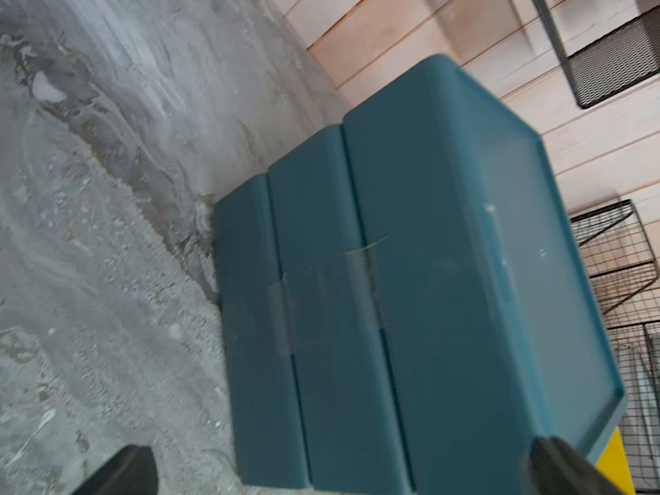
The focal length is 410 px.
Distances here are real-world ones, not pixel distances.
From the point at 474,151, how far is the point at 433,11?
373 mm

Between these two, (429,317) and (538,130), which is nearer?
(429,317)

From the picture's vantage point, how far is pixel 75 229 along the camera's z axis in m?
0.274

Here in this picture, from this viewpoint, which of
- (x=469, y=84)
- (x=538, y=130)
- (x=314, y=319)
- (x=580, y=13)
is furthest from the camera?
(x=538, y=130)

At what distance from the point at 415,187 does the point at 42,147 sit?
24.2cm

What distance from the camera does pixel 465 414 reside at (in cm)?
18.8

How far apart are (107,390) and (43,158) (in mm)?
145

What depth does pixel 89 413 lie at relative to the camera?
0.833 feet

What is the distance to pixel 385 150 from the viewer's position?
224 mm

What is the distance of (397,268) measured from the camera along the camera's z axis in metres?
0.216

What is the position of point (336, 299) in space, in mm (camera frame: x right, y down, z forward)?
(4, 28, 244)

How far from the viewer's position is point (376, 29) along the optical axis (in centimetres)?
51.9

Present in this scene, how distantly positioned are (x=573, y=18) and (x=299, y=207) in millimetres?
418

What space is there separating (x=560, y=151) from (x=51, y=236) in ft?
1.955

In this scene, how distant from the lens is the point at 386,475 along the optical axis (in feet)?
0.706

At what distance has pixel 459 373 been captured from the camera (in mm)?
191

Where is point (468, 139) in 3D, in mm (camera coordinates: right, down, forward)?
(69, -51, 200)

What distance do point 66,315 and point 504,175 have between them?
27.0 cm

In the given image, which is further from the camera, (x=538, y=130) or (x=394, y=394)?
(x=538, y=130)

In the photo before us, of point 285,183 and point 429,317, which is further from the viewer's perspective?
point 285,183

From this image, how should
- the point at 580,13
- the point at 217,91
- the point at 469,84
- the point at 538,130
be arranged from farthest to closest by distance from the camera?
the point at 538,130, the point at 580,13, the point at 217,91, the point at 469,84

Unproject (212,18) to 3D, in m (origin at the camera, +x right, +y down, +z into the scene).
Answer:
(-0.120, -0.222, 0.418)

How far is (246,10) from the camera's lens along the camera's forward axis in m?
0.460
